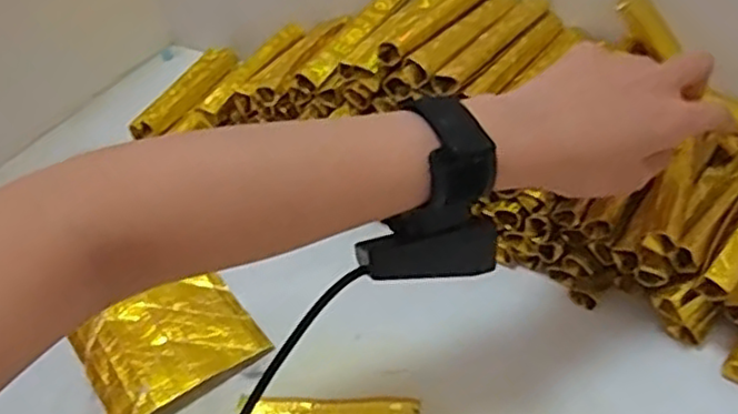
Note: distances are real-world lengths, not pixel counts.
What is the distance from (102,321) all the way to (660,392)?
14.35 inches

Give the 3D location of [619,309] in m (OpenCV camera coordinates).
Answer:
(0.164, 0.067, 0.484)

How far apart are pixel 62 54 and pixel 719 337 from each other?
0.479m

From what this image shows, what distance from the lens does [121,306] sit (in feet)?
1.695

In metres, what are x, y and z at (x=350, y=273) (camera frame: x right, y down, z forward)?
(-0.009, 0.035, 0.384)

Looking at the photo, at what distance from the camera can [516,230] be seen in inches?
19.82

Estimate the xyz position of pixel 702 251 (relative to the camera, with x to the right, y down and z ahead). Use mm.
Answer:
(200, 27, 444)

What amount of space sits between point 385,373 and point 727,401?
204mm

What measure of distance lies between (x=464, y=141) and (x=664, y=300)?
20.0cm

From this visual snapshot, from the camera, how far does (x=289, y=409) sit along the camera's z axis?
0.456 metres

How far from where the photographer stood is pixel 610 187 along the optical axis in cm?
40.0

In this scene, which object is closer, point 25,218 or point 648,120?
point 25,218

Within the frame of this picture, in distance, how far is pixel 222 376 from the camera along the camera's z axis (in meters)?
0.472

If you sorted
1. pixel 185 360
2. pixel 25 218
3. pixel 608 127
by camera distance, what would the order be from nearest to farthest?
1. pixel 25 218
2. pixel 608 127
3. pixel 185 360

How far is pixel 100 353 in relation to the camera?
1.629 ft

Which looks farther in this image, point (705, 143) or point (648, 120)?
point (705, 143)

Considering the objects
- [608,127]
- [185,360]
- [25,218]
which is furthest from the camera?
[185,360]

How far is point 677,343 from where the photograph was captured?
1.515 feet

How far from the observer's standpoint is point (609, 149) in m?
0.380

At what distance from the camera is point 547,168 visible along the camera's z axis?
372 millimetres

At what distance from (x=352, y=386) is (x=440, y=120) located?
0.205 metres

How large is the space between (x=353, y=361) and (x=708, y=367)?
21.8 cm
